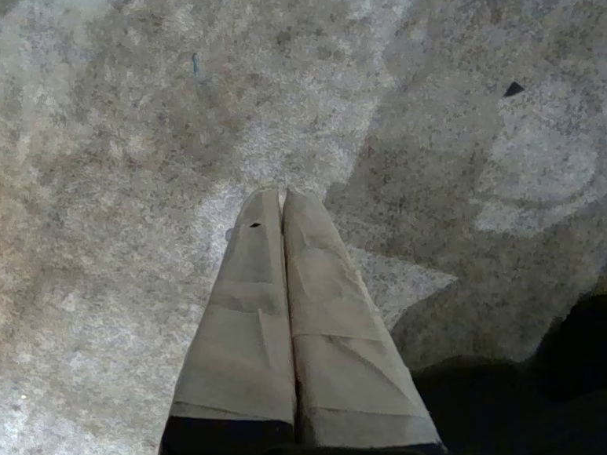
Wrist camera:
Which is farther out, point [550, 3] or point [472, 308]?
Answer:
point [472, 308]
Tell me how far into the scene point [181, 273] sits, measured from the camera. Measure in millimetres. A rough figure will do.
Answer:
465
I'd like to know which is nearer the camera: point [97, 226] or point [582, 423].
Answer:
point [582, 423]
